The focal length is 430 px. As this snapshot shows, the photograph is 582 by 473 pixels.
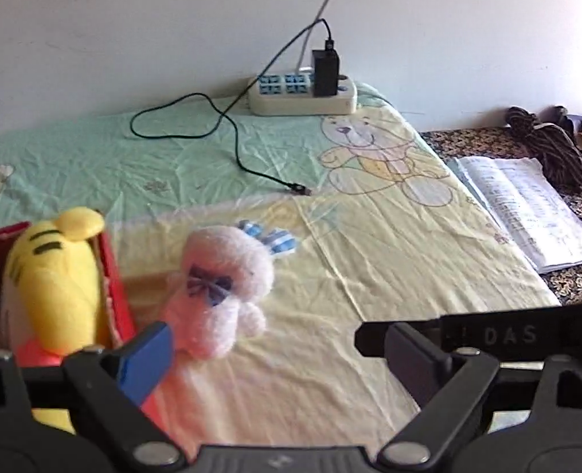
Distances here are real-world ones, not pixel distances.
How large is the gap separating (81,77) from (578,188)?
0.95 metres

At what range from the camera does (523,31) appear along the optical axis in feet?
2.46

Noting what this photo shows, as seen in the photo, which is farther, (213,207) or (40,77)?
(40,77)

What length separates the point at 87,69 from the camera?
1.863 feet

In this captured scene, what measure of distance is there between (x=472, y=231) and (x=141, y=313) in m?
0.36

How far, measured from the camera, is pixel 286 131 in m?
0.60

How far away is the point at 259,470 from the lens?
0.181 feet

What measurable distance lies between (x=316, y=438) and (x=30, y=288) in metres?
0.22

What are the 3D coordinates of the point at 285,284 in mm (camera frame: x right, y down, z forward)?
(-5, 45, 399)

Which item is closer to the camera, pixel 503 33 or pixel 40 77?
pixel 40 77

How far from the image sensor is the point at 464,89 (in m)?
0.81

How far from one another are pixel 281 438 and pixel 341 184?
1.039ft

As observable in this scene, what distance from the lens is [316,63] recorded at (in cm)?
57.2

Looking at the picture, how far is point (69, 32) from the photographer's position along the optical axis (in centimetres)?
51.9

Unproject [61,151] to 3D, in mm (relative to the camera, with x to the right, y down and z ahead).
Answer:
(-335, -123, 550)

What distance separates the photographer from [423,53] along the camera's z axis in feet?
2.40

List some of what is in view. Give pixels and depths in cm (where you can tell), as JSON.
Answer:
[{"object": "yellow tiger plush", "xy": [53, 286], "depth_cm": 18.4}, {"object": "open book", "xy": [528, 211], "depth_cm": 67.0}, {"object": "red box", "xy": [118, 297]}, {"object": "pale pink bunny plush", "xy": [219, 297], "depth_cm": 33.0}, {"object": "power strip", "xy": [302, 97], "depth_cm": 61.9}]
